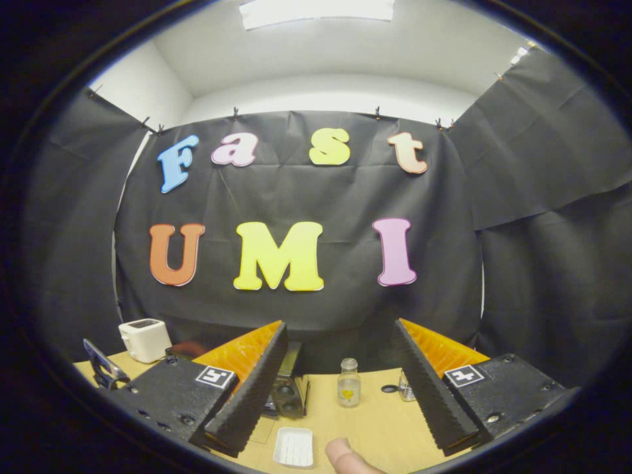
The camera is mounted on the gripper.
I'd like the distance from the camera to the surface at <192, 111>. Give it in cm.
Approximately 93.6 cm

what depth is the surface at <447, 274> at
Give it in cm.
Approximately 77.8 cm

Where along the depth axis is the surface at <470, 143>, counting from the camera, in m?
Approximately 0.772 m

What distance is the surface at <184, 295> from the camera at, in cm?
Approximately 74.2 cm

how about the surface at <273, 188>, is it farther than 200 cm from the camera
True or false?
False

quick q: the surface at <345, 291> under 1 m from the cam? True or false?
True

